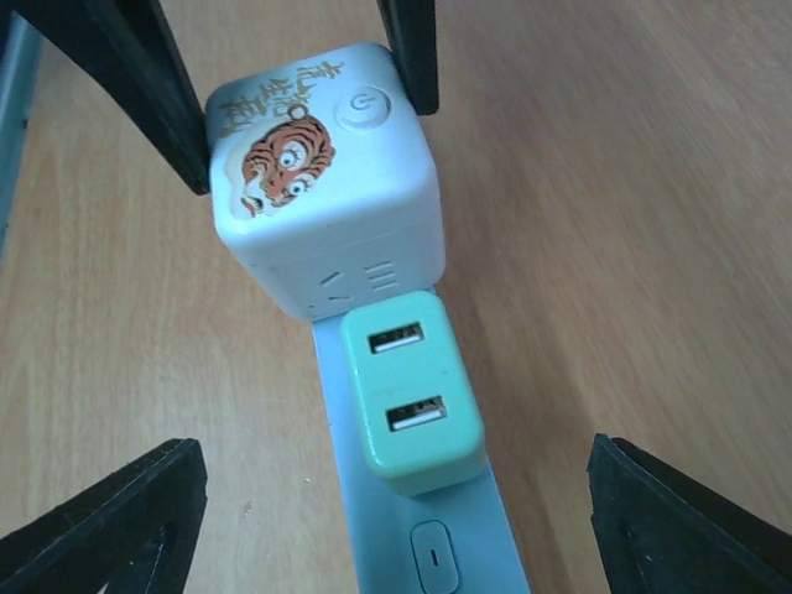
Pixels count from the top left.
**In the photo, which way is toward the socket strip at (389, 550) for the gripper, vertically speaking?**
down

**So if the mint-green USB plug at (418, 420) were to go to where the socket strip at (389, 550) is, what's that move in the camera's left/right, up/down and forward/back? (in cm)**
0.6 left, 4.1 down, 2.5 forward

